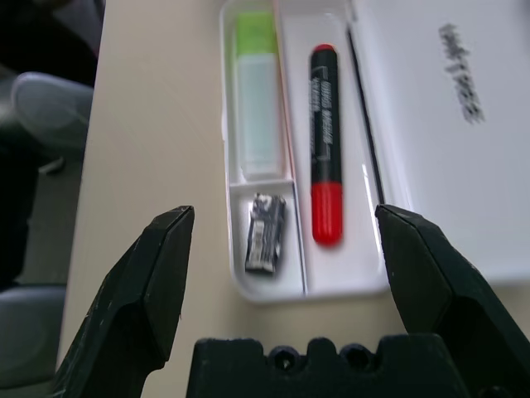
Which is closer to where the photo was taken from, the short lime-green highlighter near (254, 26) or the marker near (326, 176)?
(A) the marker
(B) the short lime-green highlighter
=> A
